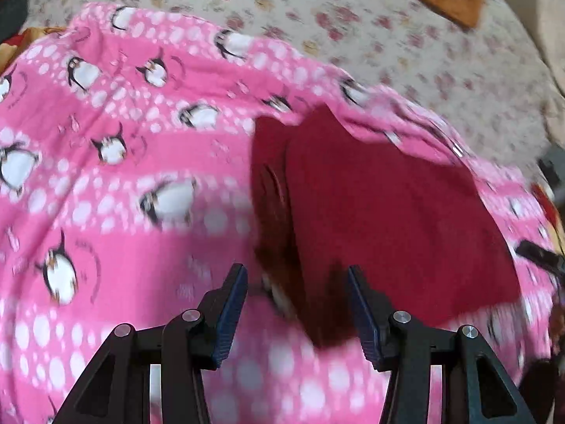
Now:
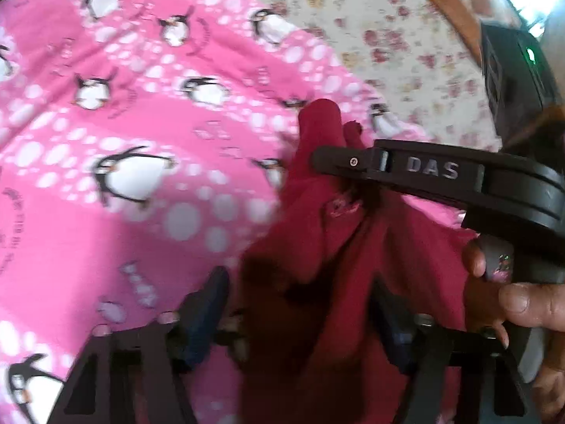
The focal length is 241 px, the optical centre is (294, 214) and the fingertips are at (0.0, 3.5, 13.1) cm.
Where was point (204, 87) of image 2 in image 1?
[198, 112]
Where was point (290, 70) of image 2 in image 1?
[262, 74]
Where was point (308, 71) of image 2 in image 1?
[278, 70]
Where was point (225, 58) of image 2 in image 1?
[206, 82]
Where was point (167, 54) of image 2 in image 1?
[157, 96]
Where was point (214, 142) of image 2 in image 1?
[220, 155]
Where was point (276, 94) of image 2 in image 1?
[257, 98]
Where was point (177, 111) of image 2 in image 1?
[183, 140]
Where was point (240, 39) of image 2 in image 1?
[212, 62]
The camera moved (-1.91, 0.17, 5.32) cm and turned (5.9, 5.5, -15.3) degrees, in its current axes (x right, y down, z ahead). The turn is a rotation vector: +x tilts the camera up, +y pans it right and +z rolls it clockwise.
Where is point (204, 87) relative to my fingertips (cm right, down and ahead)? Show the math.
Match in image 1: (198, 112)
Lens distortion: too large to triangulate
Estimated depth ≈ 21.3 cm
Right of the camera ≈ -9.3 cm
Down from the camera ≈ -13.2 cm
Offset = (right, down, depth) - fingertips = (-9.3, -13.2, 21.3) - (0.0, 3.5, 13.1) = (-9.3, -16.7, 8.2) cm
Between the fingers? no
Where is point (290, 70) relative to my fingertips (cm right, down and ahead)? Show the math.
Match in image 1: (262, 74)
Lens distortion: significant, but it mostly cancels in the depth
Corrected for the turn = (262, 74) rotated by (-5.9, -5.5, 15.3) degrees = (274, 98)
Disparity in y = 98 - 70 = 28 px
Pixels from centre = 98 - 214 = -116 px
Depth = (focal length · move down - pixels from centre · move ahead) / disparity = (241 · 0.17 - (-116) · 5.32) / 28 = (40.97 - (-617.12)) / 28 = 658.09 / 28 = 23.5 cm
Right of the camera ≈ -0.4 cm
Down from the camera ≈ -16.1 cm
Offset = (right, down, depth) - fingertips = (-0.4, -16.1, 23.5) - (0.0, 3.5, 13.1) = (-0.4, -19.6, 10.4) cm
Between the fingers? no
